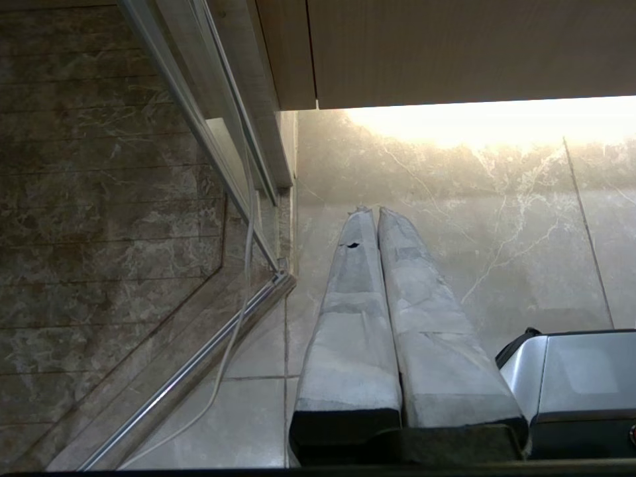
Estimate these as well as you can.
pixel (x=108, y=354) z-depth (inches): 29.1
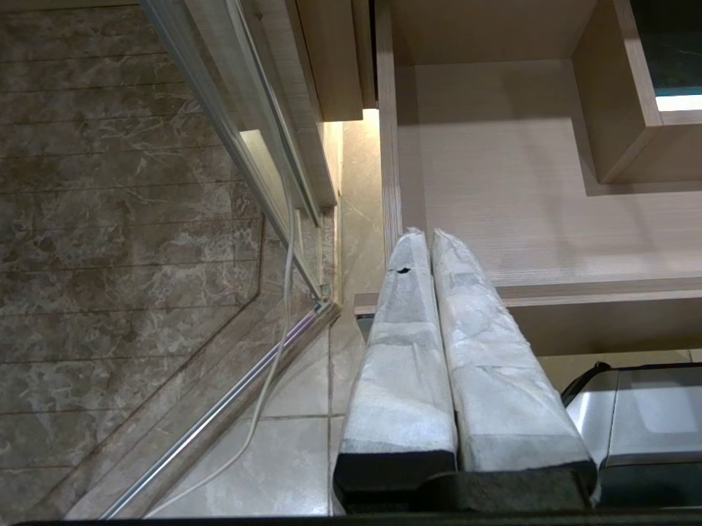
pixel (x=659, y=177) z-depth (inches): 21.5
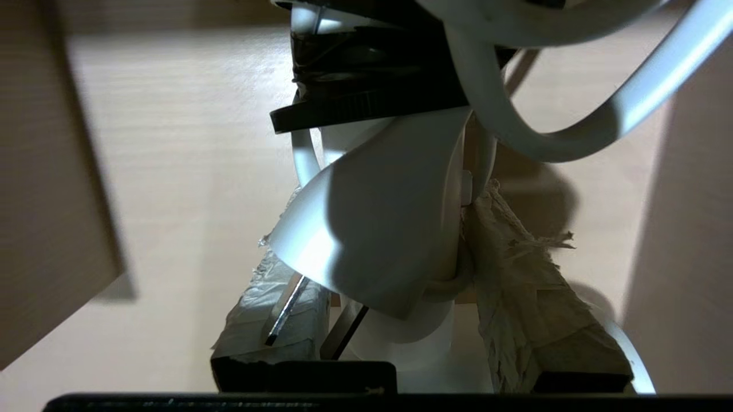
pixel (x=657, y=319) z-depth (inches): 12.5
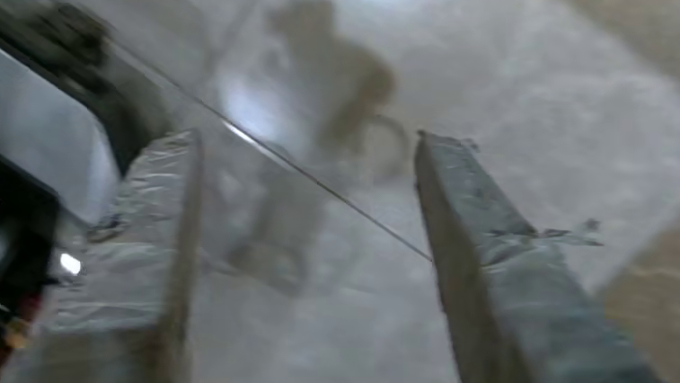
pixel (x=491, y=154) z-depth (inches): 28.5
